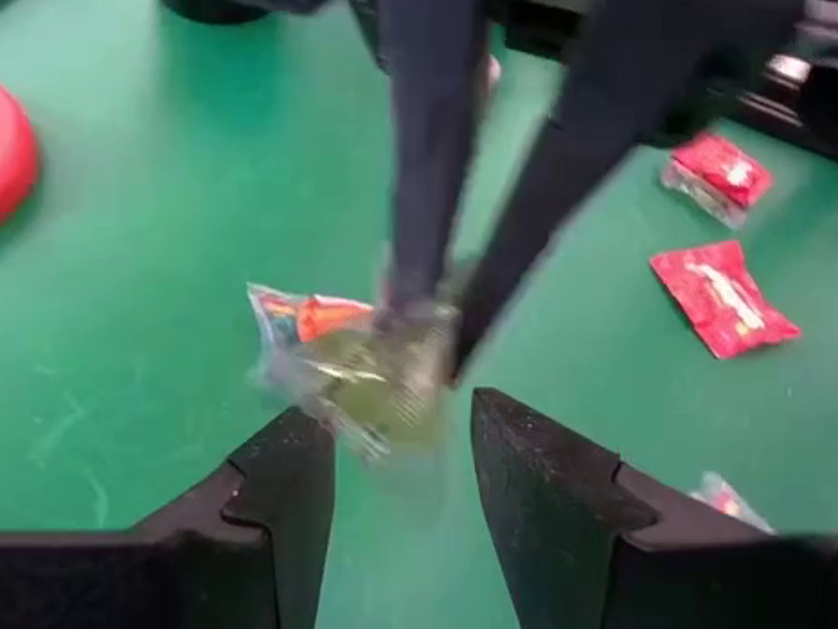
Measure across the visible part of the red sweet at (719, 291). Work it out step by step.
True span: about 8.3 cm
Endpoints: (690, 249), (758, 346)
Span in the image = sqrt((758 - 690)^2 + (346 - 249)^2) = 118 px
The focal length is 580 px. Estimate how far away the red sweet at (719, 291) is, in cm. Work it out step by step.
Distance = focal length * true span / span in the image = 580 * 8.3 / 118 = 40.8 cm
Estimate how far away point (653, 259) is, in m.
0.422
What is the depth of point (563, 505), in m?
0.070
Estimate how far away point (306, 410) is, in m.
0.094
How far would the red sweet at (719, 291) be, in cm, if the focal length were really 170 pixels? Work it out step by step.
Distance = focal length * true span / span in the image = 170 * 8.3 / 118 = 12.0 cm
